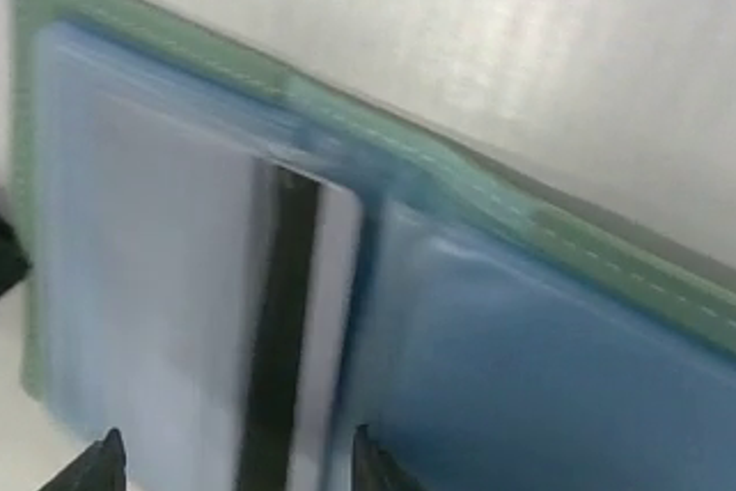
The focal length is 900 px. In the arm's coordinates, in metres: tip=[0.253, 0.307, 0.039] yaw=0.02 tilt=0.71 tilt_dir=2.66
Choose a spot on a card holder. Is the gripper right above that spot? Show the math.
Card holder: pixel (714, 448)
Spot straight below the gripper: (299, 408)
Gap right in the picture ≈ 0.065 m
Gap up in the picture ≈ 0.019 m (measured in the arm's xy plane; from this camera angle, the point appears below the landing spot)
Picture right, in the arm's axes = (cos(yaw), sin(yaw)) = (cos(0.02), sin(0.02)) = (1.000, 0.020)
Picture up, in the arm's axes = (-sin(yaw), cos(yaw)) = (-0.020, 1.000)
Move = gap right · picture right + gap up · picture up = 0.065 · (1.000, 0.020) + 0.019 · (-0.020, 1.000) = (0.065, 0.020) m
New position = tip + move = (0.253, 0.307) + (0.065, 0.020) = (0.318, 0.327) m
Distance to move = √(0.065² + 0.020²) = 0.068 m
Lined up (within 0.02 m)? 0.068 ≥ 0.02, so no
